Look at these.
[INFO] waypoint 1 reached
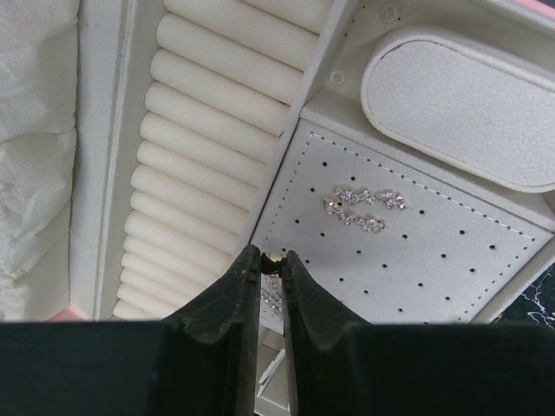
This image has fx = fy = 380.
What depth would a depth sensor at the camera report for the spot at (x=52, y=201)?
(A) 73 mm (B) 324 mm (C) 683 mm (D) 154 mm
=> (D) 154 mm
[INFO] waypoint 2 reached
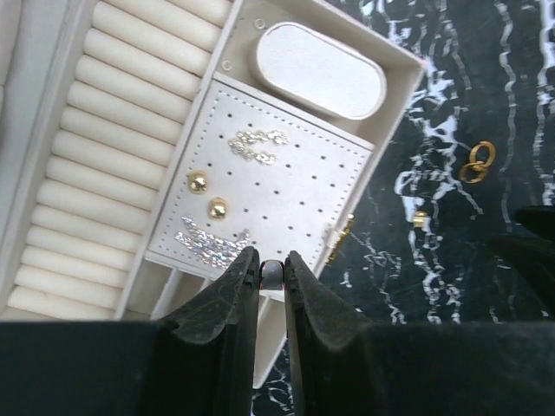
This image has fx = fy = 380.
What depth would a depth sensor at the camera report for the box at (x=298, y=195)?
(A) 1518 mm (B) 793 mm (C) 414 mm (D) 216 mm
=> (D) 216 mm
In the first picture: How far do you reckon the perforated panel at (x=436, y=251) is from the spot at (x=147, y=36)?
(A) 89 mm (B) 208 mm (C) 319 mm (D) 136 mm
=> (D) 136 mm
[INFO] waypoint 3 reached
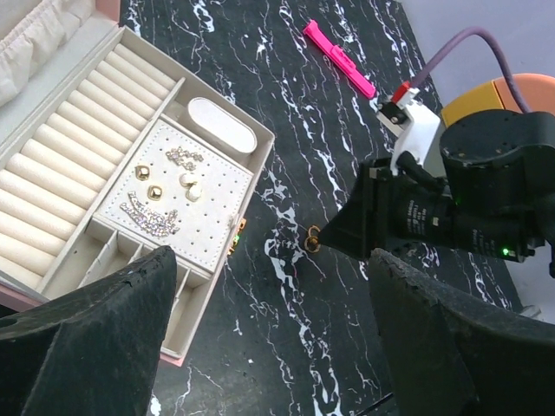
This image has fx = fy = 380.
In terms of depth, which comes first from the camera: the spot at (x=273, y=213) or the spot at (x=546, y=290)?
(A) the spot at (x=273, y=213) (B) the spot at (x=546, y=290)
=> (A) the spot at (x=273, y=213)
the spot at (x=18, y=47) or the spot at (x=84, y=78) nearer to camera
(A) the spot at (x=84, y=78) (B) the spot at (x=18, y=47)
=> (B) the spot at (x=18, y=47)
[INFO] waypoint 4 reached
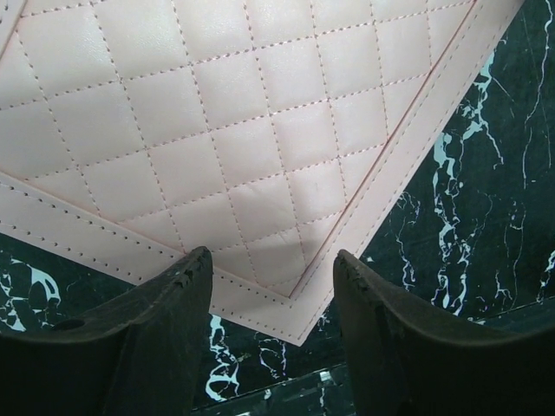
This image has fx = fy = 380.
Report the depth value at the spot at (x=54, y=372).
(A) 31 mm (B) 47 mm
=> (B) 47 mm
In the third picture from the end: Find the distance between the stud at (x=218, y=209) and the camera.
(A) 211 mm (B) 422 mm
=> (A) 211 mm
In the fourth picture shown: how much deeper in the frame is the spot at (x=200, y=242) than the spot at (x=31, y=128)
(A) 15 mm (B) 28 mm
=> (B) 28 mm
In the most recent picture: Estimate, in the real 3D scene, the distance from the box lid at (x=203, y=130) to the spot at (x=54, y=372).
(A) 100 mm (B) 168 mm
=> (A) 100 mm
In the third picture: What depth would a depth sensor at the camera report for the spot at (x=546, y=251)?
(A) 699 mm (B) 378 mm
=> (A) 699 mm
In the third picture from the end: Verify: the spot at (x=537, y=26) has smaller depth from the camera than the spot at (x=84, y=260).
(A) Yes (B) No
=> (B) No
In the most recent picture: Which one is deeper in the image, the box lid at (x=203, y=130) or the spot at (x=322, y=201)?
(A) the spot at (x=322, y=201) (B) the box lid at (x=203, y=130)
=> (A) the spot at (x=322, y=201)
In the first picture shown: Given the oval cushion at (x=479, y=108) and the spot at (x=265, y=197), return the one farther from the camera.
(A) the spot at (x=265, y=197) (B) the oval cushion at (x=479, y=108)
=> (A) the spot at (x=265, y=197)
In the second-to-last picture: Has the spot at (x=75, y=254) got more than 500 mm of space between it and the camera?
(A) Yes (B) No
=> (B) No
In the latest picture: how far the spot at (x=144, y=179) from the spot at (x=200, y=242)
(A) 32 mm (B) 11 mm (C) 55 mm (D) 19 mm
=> (A) 32 mm
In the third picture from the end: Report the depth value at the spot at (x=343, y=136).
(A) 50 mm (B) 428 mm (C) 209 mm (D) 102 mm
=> (C) 209 mm
